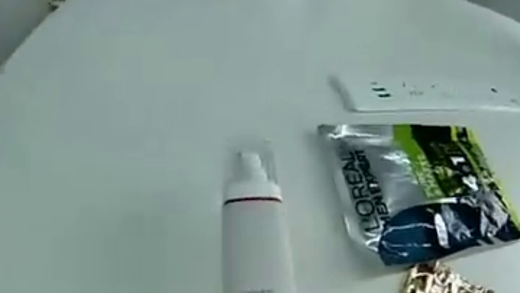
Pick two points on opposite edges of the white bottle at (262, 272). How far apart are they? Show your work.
Actual span: about 2.7 cm
Edge pixels: (222, 276), (292, 270)
Apparent span = sqrt((292 - 222)^2 + (276 - 270)^2) = 70 px
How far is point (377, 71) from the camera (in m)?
0.291
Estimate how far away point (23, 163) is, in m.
0.197
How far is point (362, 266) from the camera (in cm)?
16.2
